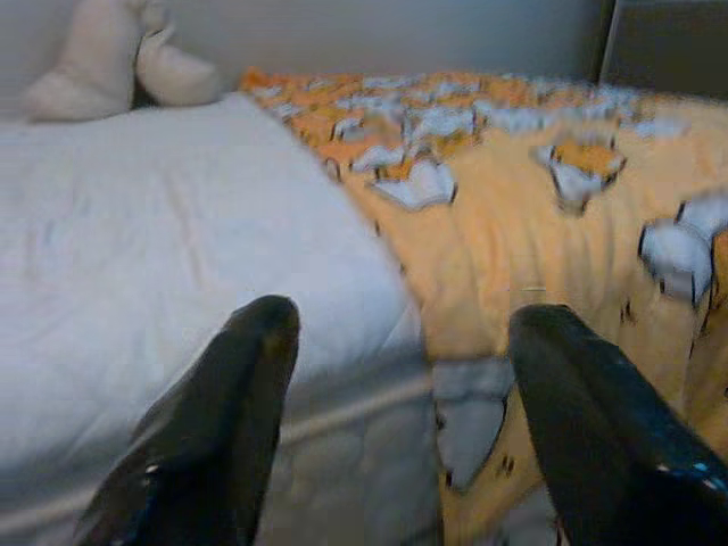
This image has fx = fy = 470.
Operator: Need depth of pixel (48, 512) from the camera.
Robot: Approximately 36.5 centimeters.
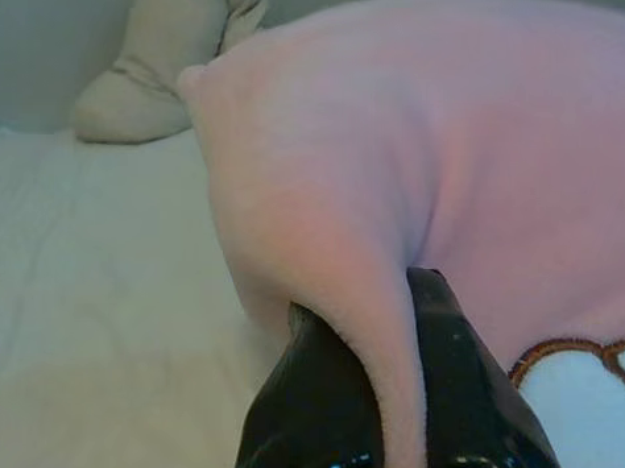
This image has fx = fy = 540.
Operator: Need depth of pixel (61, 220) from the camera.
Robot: Approximately 73.3 centimeters.
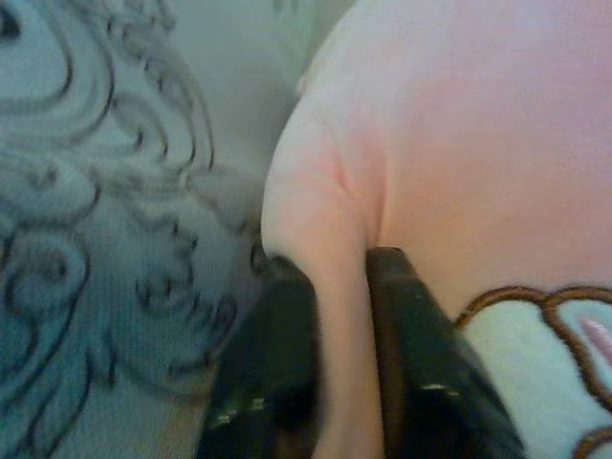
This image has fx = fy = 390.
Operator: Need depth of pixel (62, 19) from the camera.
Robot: Approximately 10.2 centimeters.
